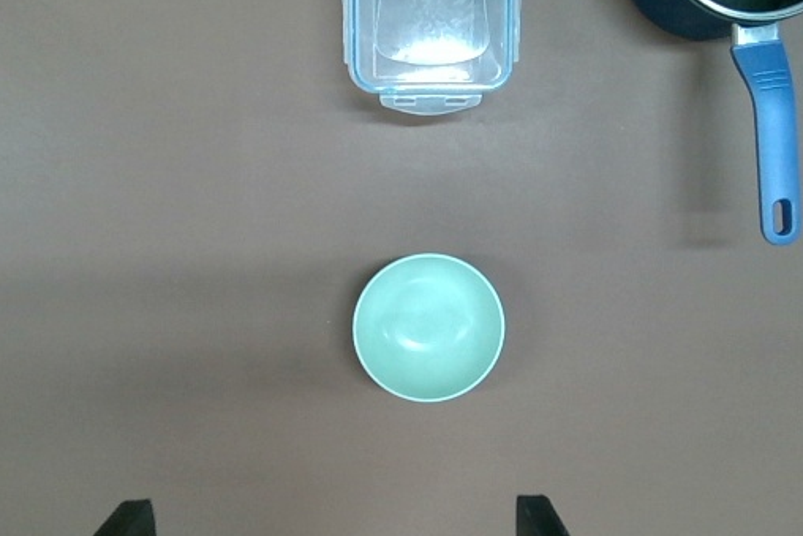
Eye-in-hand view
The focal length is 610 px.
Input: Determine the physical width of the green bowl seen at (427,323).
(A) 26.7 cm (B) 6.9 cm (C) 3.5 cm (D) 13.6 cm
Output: D
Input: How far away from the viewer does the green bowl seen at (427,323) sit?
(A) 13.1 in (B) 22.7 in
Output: B
